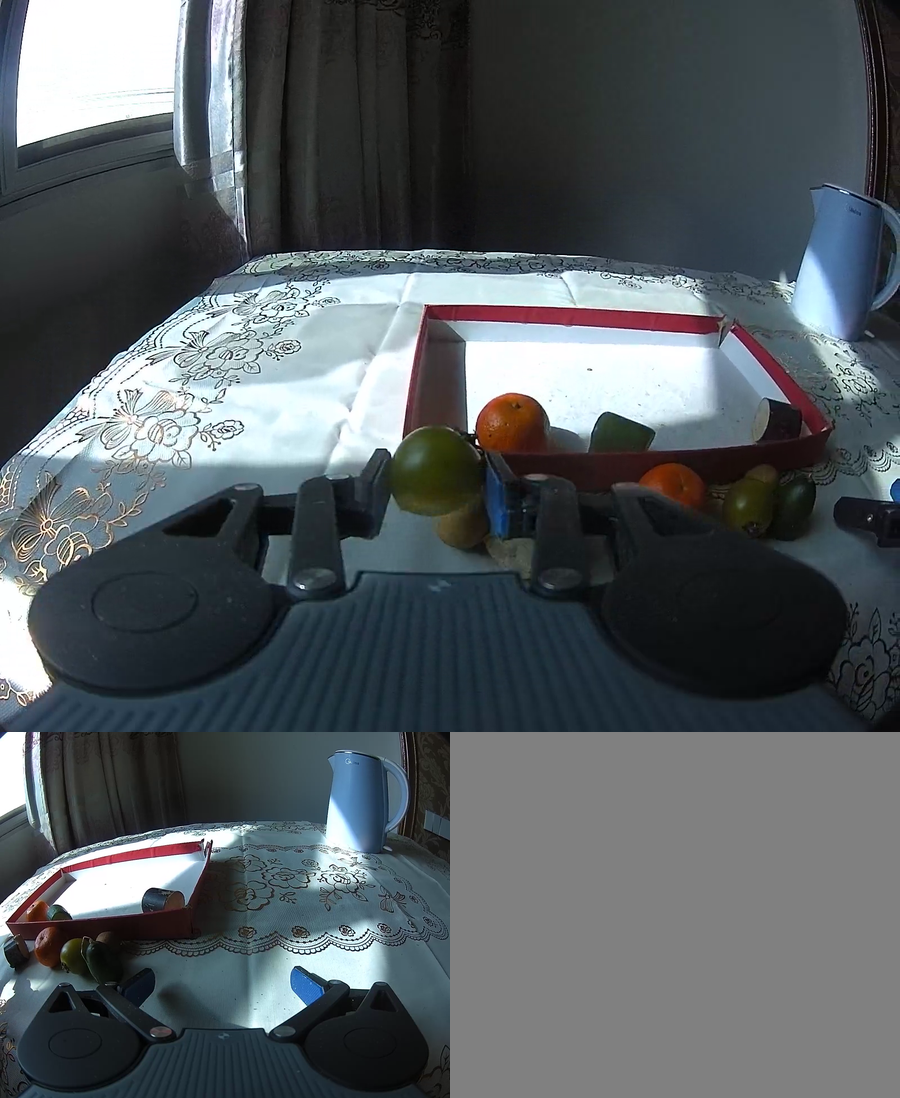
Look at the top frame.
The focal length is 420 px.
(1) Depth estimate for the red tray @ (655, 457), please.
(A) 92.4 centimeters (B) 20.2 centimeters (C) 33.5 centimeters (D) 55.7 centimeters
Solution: (B) 20.2 centimeters
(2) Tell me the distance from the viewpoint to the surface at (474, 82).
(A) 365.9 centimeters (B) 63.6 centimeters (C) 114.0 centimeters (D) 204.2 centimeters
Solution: (C) 114.0 centimeters
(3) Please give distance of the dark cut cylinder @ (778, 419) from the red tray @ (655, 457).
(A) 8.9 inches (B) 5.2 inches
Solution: (B) 5.2 inches
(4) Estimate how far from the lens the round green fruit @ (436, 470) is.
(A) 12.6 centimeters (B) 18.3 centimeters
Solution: (A) 12.6 centimeters
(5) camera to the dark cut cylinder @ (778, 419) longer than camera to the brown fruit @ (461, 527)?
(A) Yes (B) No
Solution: (A) Yes
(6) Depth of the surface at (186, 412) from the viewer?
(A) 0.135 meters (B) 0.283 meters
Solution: (B) 0.283 meters
